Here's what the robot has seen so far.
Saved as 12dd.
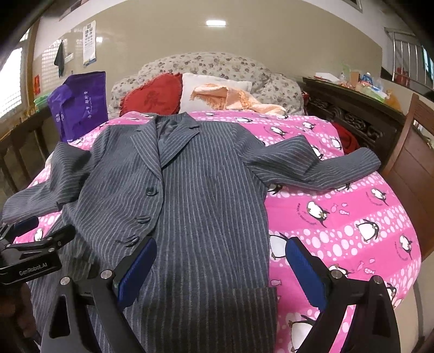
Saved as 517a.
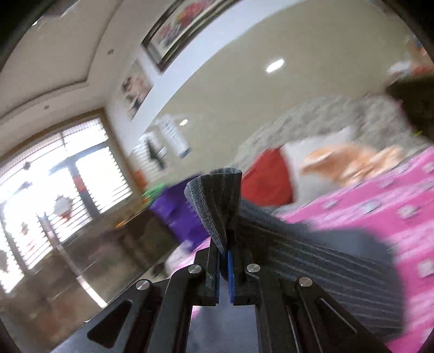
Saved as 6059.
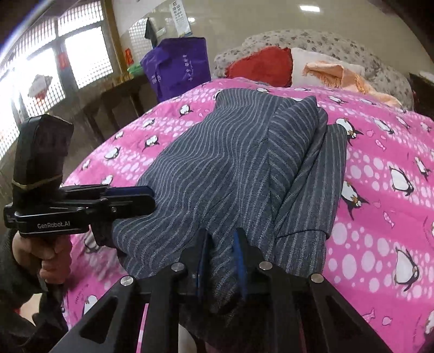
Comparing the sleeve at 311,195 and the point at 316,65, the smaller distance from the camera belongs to the sleeve at 311,195.
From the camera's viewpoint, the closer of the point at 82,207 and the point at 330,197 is the point at 82,207.
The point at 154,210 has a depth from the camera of 5.6 inches.
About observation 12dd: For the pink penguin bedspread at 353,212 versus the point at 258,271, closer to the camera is the point at 258,271.
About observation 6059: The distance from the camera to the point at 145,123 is 16.7 inches.
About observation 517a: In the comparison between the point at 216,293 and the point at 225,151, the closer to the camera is the point at 216,293.
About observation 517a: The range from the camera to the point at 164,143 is 75.9 inches.
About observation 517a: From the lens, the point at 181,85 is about 56.7 inches away.
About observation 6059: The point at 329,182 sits 5.5 inches from the camera.
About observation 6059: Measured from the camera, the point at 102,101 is 49.1 inches away.
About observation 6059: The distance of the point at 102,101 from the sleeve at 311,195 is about 76.2 inches.
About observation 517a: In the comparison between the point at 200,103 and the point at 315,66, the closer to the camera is the point at 315,66.
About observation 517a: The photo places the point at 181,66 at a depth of 52.7 inches.
